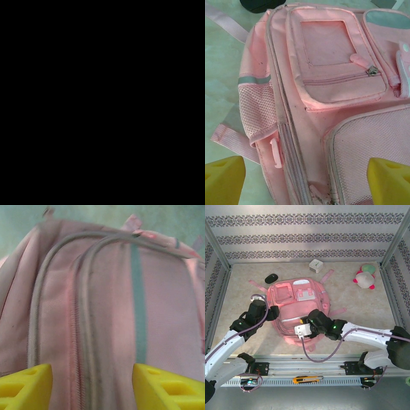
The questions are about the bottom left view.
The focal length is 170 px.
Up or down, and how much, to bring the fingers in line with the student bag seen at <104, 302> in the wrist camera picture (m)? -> 0.013 m up
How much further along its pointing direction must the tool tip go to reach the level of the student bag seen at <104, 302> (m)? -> Around 0.066 m
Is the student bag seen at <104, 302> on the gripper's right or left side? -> Right
